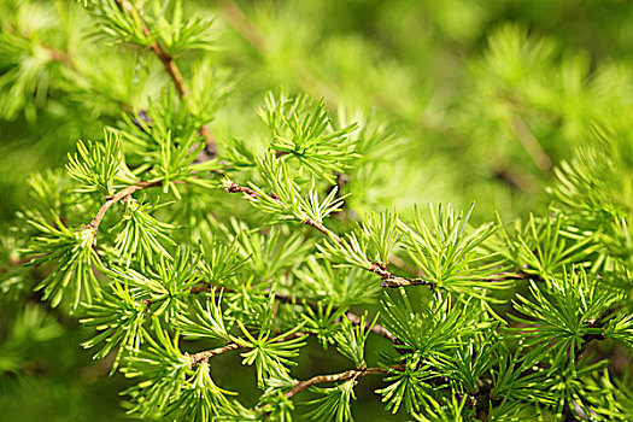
the branching twig at 322,228 z-depth (m): 0.30
